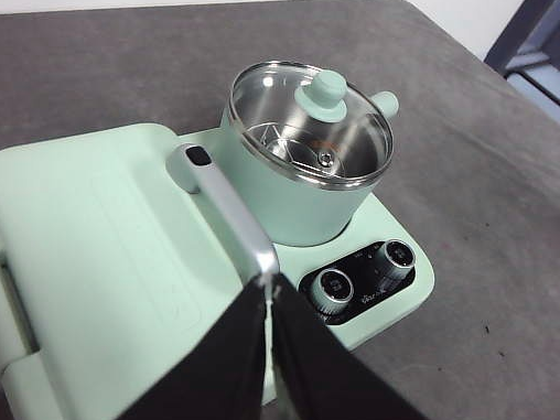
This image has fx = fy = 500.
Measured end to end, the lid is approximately 15.2 cm.
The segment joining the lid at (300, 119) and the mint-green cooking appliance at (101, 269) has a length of 20.7 cm.
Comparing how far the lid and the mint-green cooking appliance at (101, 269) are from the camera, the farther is the lid.
